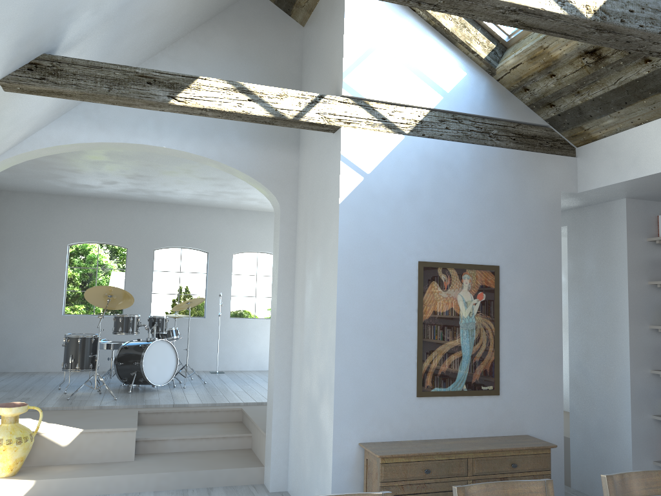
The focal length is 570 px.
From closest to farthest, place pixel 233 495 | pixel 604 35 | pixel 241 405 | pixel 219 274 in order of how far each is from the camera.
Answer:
pixel 604 35, pixel 233 495, pixel 241 405, pixel 219 274

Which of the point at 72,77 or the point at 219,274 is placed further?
the point at 219,274

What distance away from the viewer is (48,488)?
493 cm

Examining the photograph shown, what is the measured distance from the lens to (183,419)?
662 cm

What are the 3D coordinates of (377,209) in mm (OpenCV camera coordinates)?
(363, -298, 4436)

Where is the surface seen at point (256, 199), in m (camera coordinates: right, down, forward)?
(-1.24, -0.80, 9.58)

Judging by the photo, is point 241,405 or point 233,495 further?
point 241,405

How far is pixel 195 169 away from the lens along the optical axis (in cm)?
752

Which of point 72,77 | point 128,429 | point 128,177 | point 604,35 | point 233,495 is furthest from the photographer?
point 128,177

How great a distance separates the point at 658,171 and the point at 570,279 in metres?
1.81

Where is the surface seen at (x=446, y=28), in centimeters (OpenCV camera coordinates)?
(94, -179, 467)

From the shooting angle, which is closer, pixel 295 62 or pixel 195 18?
pixel 195 18

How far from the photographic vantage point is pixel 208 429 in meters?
6.33

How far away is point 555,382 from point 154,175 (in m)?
5.75

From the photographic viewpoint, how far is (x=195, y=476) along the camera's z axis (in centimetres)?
531

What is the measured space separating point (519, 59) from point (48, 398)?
6.39 meters

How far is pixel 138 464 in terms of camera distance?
5479 millimetres

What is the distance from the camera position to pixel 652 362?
514 cm

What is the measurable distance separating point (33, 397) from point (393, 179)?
5305 millimetres

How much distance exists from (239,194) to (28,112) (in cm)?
476

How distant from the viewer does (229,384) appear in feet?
28.0

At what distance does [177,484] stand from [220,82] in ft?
11.8

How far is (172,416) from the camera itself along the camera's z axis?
6589mm
